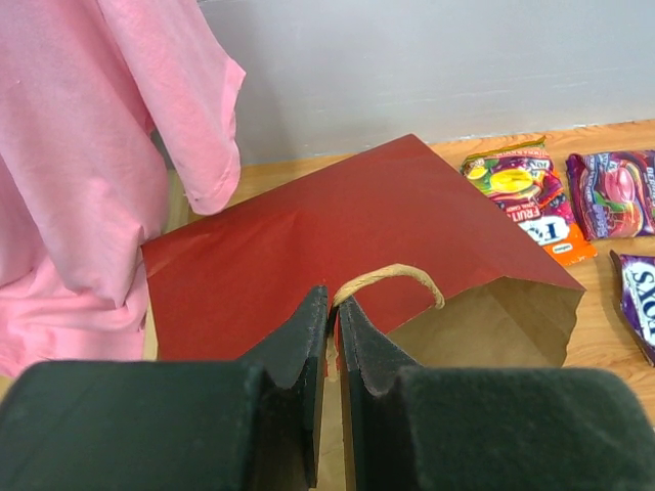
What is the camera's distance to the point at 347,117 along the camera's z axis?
51.3cm

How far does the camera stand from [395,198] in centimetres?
35.7

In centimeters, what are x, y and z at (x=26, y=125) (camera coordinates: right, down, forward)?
(-21.5, -8.6, 27.6)

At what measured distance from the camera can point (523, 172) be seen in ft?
1.650

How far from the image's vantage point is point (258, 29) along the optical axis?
39.1 centimetres

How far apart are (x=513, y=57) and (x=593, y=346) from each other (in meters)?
0.342

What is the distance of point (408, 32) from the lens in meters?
0.412

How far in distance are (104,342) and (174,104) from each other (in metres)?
0.323

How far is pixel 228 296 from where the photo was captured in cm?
32.9

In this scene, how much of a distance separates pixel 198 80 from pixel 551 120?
493mm

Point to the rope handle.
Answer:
(396, 270)

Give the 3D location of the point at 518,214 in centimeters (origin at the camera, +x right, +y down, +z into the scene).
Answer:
(22.9, -4.3, 49.3)

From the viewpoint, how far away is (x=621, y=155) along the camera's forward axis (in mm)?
512

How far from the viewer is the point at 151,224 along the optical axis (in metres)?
0.391

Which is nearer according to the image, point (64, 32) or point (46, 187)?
point (64, 32)

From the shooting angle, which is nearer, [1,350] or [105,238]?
[105,238]

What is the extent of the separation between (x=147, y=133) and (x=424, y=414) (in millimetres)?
340

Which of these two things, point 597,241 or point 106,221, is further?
point 597,241
